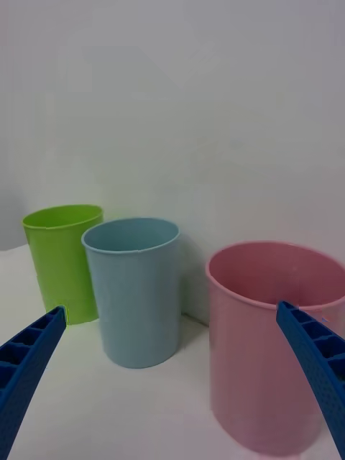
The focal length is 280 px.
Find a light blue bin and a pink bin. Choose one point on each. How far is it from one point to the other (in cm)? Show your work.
Light blue bin: at (137, 295), depth ≈ 42.9 cm
Pink bin: at (267, 345), depth ≈ 28.8 cm
Gap across the image ≈ 15.0 cm
Depth gap = 42.9 − 28.8 = 14.1 cm
Straight-line distance = √(gap across the image² + depth gap²) = √(15.0² + 14.1²) = 20.6 cm
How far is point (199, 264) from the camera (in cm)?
54.2
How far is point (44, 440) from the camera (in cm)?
37.3
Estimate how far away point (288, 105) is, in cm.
36.1
